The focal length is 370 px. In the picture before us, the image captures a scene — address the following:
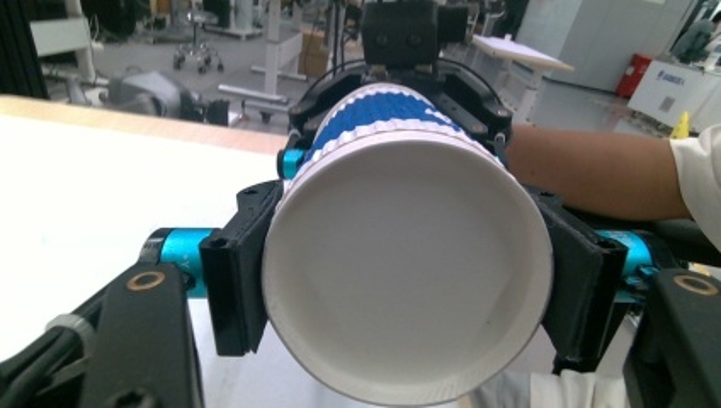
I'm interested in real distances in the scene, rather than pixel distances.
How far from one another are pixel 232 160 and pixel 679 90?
4.38 m

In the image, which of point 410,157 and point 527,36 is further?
point 527,36

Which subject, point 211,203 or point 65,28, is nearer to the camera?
point 211,203

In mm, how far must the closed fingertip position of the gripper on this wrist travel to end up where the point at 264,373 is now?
160

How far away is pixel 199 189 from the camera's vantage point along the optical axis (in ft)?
1.24

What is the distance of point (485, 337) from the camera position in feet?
0.28

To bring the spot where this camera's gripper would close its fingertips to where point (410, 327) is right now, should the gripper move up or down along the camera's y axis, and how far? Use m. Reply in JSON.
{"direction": "down", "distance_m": 0.022}

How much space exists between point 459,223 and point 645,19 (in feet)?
18.91

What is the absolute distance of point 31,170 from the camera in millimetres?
353

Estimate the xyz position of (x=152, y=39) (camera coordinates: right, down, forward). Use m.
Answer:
(-1.966, -1.535, 3.465)

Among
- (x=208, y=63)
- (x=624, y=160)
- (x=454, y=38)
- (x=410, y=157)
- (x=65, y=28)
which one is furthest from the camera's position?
(x=208, y=63)

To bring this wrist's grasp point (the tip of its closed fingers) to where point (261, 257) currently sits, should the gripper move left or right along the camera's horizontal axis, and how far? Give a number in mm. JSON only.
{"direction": "left", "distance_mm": 34}

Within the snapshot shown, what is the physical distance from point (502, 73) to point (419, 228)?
3.72 metres

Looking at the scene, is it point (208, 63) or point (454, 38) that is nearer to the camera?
point (454, 38)

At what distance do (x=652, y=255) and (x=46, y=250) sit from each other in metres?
0.35

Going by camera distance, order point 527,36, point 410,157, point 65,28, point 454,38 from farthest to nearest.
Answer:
point 527,36, point 65,28, point 454,38, point 410,157

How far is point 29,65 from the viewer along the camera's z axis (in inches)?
39.95

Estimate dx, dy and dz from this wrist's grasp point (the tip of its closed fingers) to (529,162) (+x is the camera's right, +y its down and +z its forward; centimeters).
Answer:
(13.7, -4.1, 20.7)

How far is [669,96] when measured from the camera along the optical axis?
136.83 inches

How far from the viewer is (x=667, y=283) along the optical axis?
66mm

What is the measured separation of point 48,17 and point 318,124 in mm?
2656

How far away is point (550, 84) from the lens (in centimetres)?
495.3

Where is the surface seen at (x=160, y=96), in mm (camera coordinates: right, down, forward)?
(-906, -482, 1668)

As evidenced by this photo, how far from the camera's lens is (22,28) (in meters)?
0.98

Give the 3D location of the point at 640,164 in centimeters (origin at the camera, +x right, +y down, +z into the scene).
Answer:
(24.5, -3.3, 31.9)

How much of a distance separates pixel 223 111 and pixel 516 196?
191.1 centimetres

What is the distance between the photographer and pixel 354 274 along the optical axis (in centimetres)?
8.2
